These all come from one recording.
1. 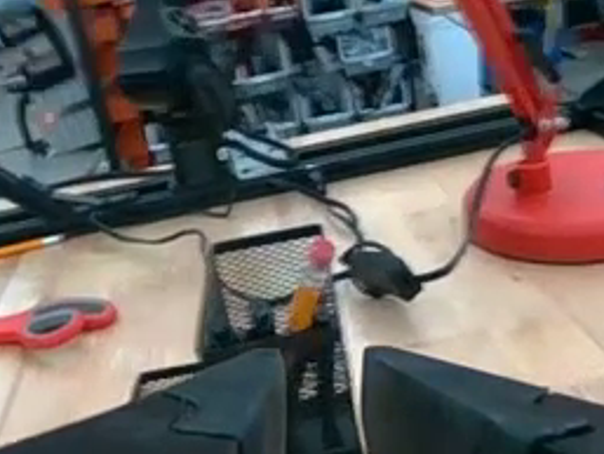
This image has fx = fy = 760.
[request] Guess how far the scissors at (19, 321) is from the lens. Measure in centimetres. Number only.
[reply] 53.2
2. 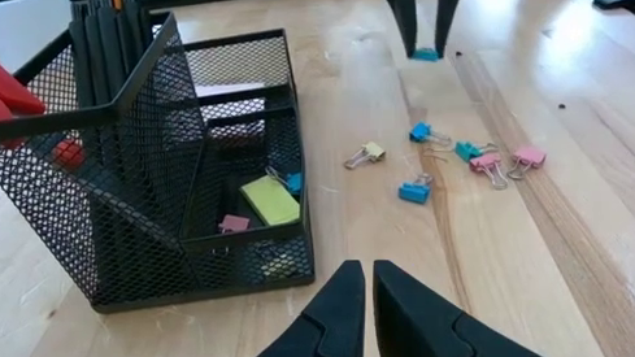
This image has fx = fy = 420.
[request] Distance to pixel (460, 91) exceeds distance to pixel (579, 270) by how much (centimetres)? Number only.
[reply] 13.9
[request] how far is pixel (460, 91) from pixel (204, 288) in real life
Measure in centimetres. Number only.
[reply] 23.4
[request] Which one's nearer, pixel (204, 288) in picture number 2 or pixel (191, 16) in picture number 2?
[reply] pixel (204, 288) in picture number 2
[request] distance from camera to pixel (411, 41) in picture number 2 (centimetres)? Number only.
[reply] 26.8
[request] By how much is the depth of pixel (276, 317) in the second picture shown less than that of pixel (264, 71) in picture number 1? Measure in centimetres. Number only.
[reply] 208.4
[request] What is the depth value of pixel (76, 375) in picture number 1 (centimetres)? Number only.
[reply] 46.9
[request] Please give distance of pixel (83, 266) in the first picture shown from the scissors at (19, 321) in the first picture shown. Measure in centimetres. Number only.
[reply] 11.1
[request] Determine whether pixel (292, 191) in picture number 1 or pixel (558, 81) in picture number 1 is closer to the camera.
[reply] pixel (558, 81) in picture number 1
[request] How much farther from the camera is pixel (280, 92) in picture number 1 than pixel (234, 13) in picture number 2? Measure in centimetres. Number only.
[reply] 172.1
